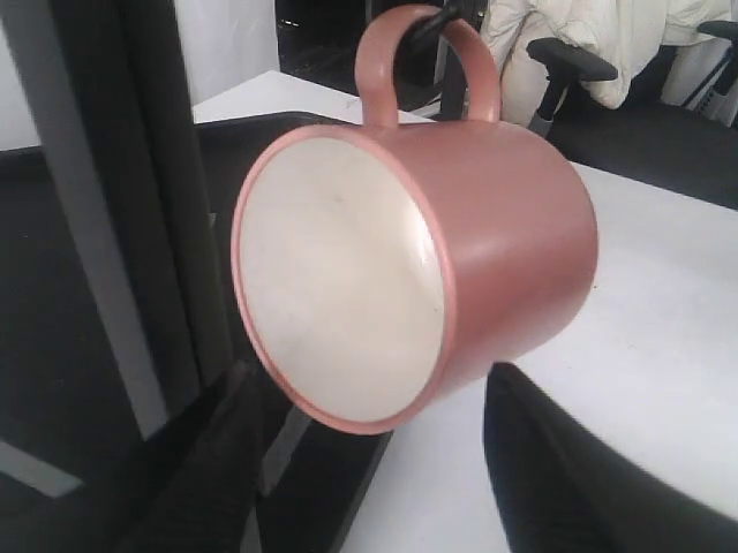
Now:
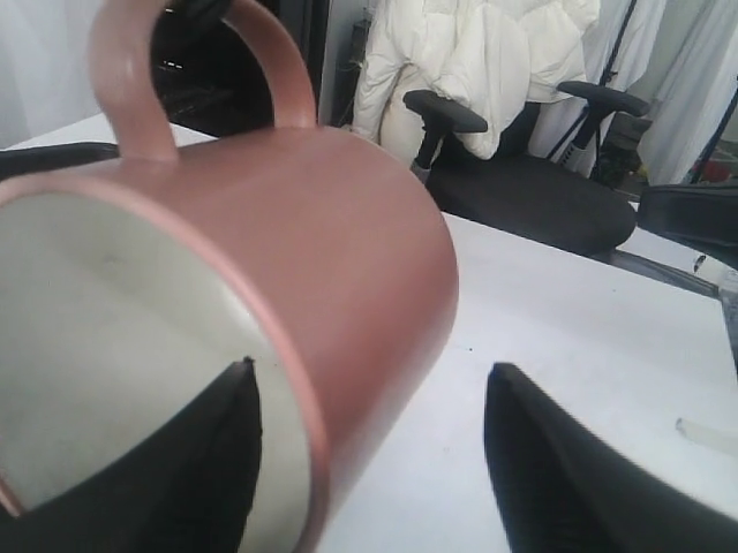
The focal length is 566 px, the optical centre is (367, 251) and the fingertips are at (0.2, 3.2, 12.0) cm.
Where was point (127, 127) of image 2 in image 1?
[372, 104]
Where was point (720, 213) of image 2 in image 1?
out of view
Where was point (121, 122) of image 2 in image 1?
[369, 101]
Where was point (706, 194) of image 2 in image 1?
out of view
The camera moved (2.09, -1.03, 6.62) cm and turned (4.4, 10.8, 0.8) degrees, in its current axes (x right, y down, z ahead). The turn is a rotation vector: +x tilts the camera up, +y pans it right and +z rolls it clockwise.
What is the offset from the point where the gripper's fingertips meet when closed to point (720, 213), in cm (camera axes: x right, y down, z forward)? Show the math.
Match in image 1: out of view, so can't triangulate
Depth ≈ 28.9 cm
Right of the camera ≈ 17.7 cm
Down from the camera ≈ -1.9 cm
Offset = (right, down, depth) − fingertips = (17.7, -1.9, 28.9) − (0.2, 3.2, 12.0) = (17.5, -5.1, 16.9) cm
Is that point where the fingertips would close? no
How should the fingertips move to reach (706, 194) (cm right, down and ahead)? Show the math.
Match in image 1: out of view, so can't triangulate
Depth ≈ 29.1 cm
Right of the camera ≈ 17.2 cm
Down from the camera ≈ -2.9 cm
Offset = (right, down, depth) − fingertips = (17.2, -2.9, 29.1) − (0.2, 3.2, 12.0) = (17.0, -6.1, 17.1) cm
Is that point where the fingertips would close? no
